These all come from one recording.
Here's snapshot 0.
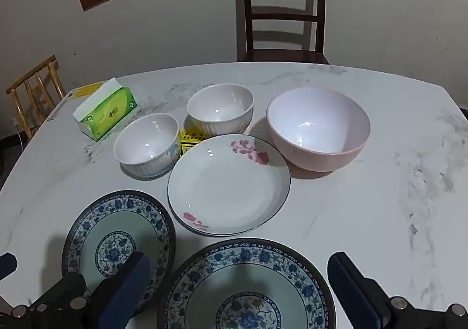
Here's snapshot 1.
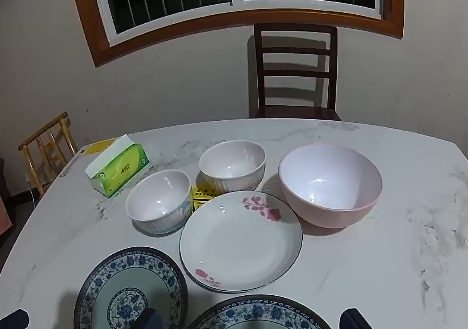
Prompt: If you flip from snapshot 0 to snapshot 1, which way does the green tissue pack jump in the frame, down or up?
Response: down

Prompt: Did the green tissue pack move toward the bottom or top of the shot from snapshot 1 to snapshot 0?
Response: top

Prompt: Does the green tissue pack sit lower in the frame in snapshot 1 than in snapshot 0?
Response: yes

